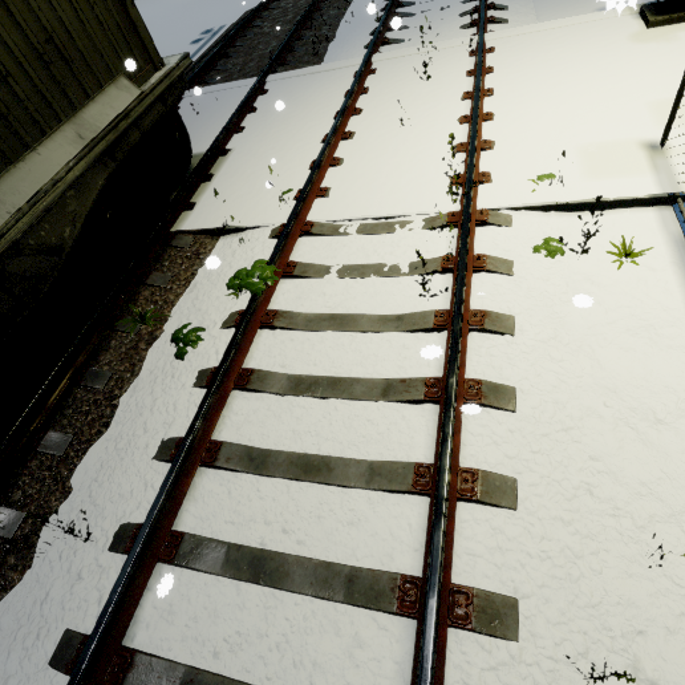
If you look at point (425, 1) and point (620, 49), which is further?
point (425, 1)

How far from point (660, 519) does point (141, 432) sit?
13.8ft

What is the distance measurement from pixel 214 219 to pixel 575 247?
4.61 metres

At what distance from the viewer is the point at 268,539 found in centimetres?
307

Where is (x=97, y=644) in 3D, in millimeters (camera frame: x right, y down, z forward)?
(-1565, 1933, 2636)

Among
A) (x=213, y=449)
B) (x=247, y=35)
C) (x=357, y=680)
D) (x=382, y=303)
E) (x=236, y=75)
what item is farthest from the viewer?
(x=247, y=35)

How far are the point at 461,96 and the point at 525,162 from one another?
226 centimetres

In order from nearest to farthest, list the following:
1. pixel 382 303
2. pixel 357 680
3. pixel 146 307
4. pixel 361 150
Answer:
1. pixel 357 680
2. pixel 382 303
3. pixel 146 307
4. pixel 361 150

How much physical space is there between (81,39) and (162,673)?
6321mm

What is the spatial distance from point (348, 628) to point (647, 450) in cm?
238

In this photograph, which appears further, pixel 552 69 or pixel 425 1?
pixel 425 1

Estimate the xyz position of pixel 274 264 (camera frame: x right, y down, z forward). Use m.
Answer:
(-0.77, -0.87, 4.87)

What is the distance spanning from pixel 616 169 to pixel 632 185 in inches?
13.9

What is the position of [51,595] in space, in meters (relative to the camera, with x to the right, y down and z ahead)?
(-2.25, 1.96, 3.21)

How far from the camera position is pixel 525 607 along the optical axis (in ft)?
8.09

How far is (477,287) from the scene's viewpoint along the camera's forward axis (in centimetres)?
416

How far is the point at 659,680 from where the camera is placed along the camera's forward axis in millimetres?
2188

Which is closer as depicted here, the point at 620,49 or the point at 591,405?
the point at 591,405

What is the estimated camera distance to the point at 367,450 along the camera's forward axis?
3.33 metres

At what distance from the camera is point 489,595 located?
97.6 inches

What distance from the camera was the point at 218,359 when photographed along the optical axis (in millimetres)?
4360

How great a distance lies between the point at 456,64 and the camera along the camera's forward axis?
7.55 meters

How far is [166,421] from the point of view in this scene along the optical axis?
4.01 metres
